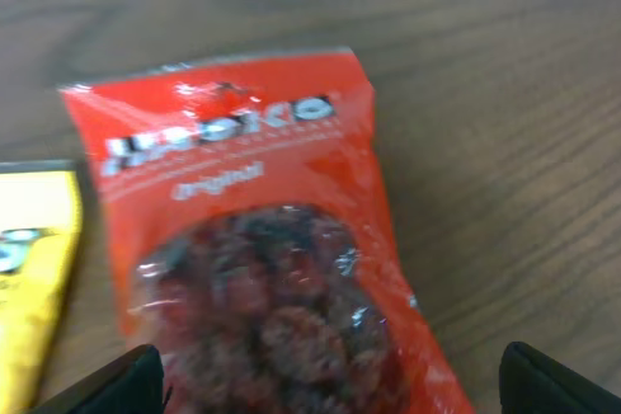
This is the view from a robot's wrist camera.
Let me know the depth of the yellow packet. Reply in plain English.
About 5.9in.
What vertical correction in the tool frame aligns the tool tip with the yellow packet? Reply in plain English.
Offset is 0.6in up.
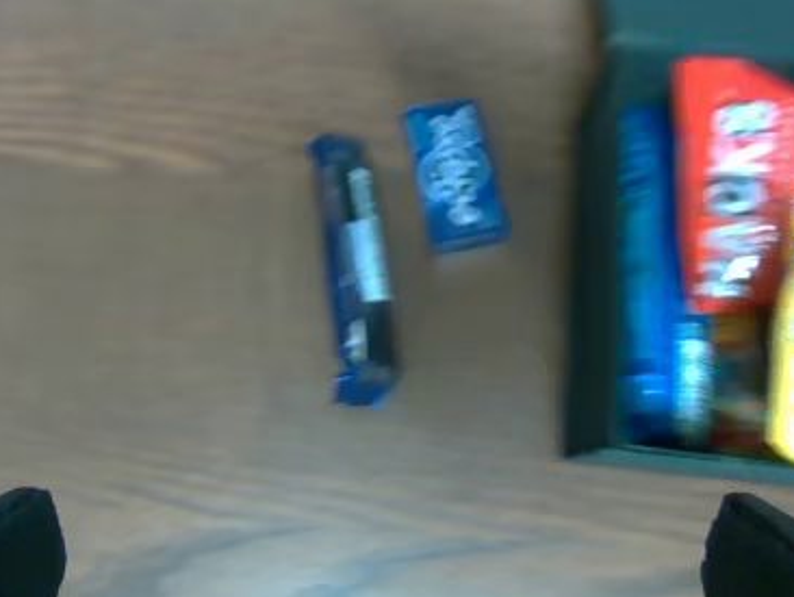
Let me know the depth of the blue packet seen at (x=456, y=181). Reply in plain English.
About 14.1in.
